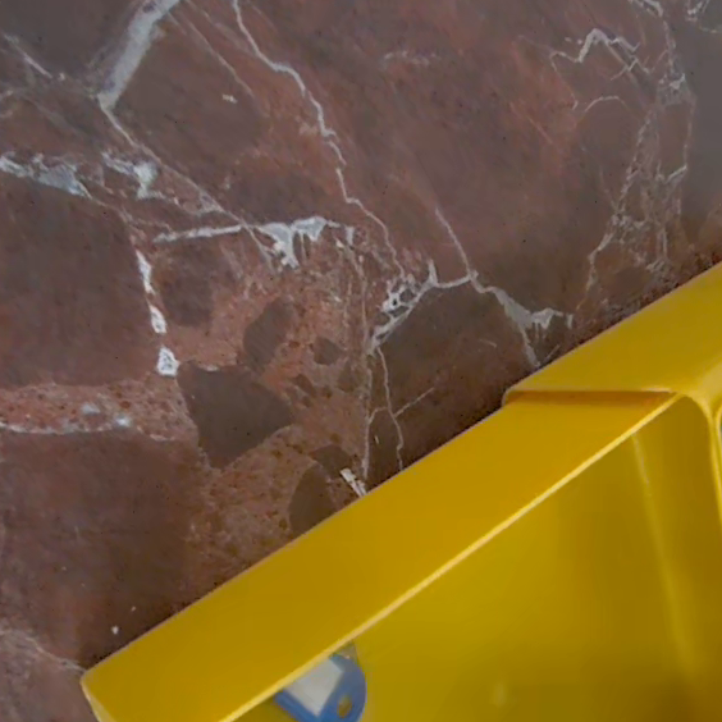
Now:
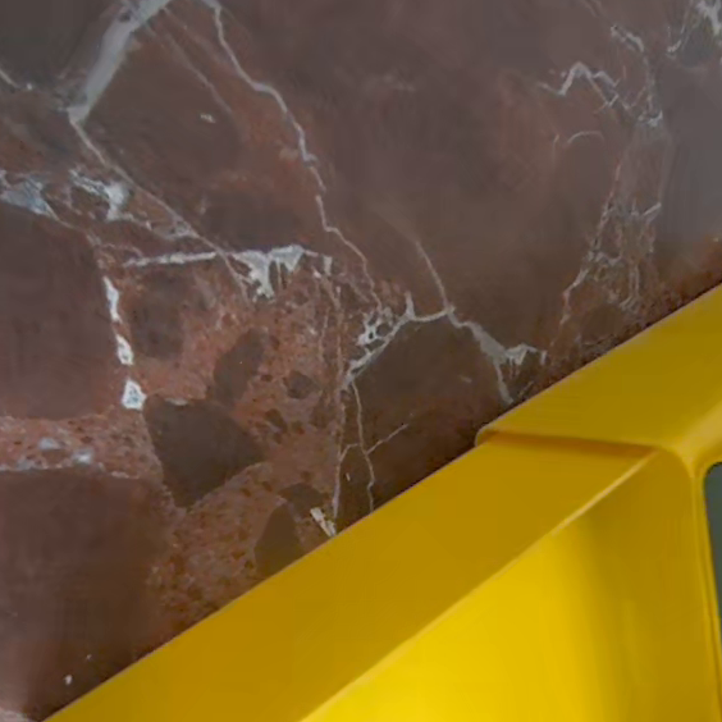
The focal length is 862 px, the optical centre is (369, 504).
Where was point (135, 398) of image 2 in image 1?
[169, 365]
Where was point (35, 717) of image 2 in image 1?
[84, 664]
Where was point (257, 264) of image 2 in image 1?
[281, 236]
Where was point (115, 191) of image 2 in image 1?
[144, 170]
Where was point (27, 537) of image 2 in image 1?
[73, 495]
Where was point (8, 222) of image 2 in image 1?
[46, 202]
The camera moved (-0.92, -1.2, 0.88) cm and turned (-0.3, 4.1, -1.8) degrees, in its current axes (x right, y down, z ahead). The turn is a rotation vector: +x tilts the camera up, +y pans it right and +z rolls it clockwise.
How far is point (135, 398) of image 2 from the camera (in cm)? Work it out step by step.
In image 1: (169, 365)
Lens distortion: small, but non-square pixels can throw off triangulation
Depth ≈ 19.7 cm
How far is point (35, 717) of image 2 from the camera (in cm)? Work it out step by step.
In image 1: (84, 664)
Lens distortion: small, but non-square pixels can throw off triangulation
Depth ≈ 19.1 cm
